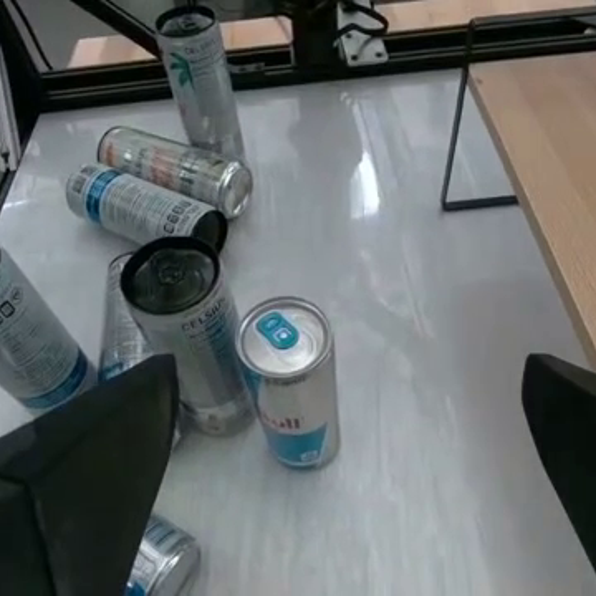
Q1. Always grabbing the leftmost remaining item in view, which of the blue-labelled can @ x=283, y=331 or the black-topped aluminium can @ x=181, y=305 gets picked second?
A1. the blue-labelled can

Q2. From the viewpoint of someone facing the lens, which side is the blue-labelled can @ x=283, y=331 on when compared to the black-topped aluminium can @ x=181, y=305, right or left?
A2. left

